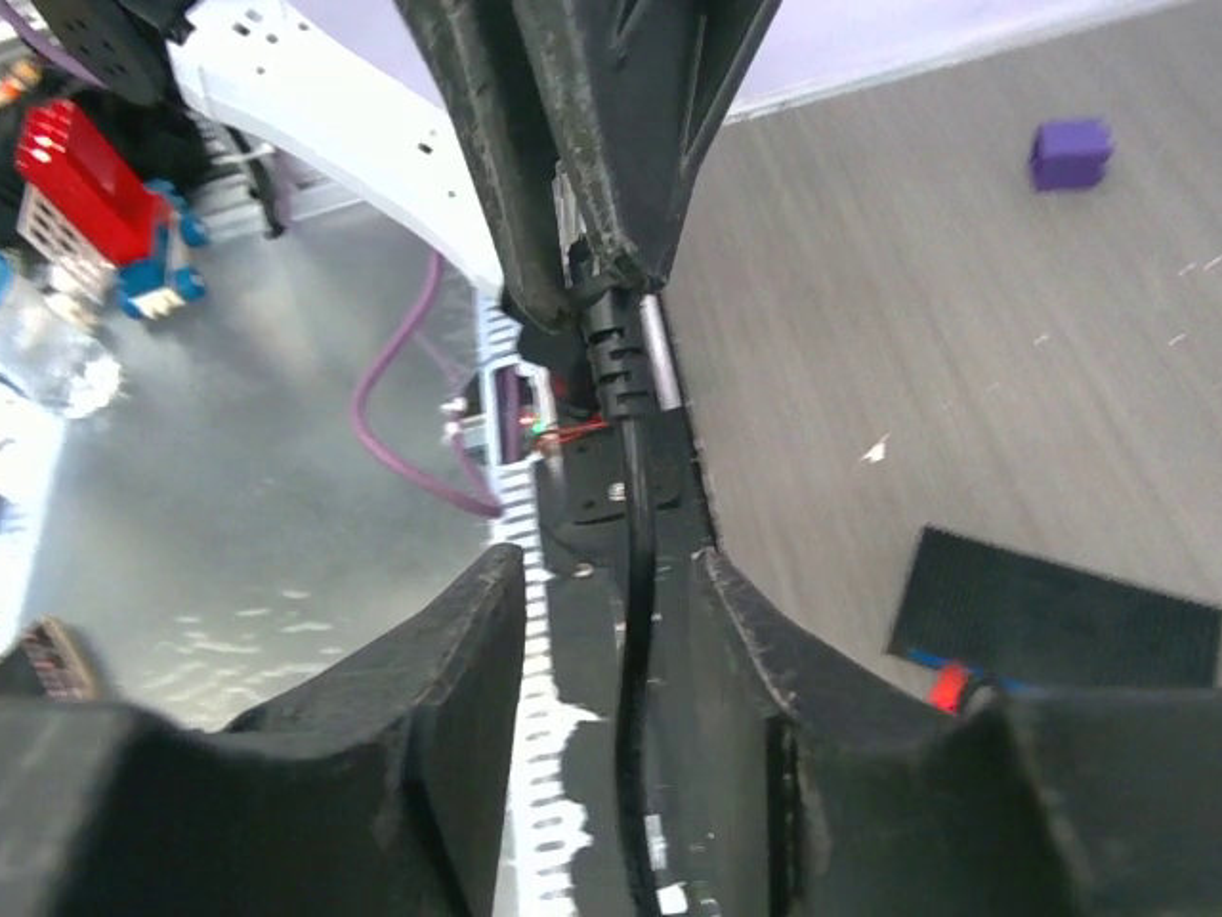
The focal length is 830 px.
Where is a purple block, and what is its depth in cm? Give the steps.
Location: (1074, 148)
Endpoints: (1068, 122), (1073, 188)
Span in the image = sqrt((1073 - 1068)**2 + (188 - 122)**2) = 66 px
True span ~ 4.2 cm
Distance = focal length * true span / span in the image = 830 * 4.2 / 66 = 52.8 cm
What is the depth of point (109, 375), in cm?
64.0
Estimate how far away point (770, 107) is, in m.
0.650
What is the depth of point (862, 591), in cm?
44.2
